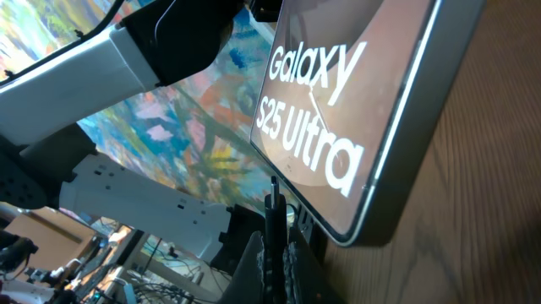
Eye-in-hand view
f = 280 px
Straight-line distance, point [68, 91] to point [500, 124]?
A. 0.730 m B. 0.496 m
B. 0.496 m
Which is at a greater distance from the camera, point [330, 271] or point [189, 121]?
A. point [330, 271] B. point [189, 121]
B. point [189, 121]
How much more distant than point [91, 174] is point [102, 133]?
A. 1.156 m B. 0.727 m
A. 1.156 m
So how far away from us is point [68, 91] in this picture?
A. 0.230 m B. 0.407 m
A. 0.230 m
hey which is further back, point [500, 124] or point [209, 27]
A. point [209, 27] B. point [500, 124]
B. point [500, 124]
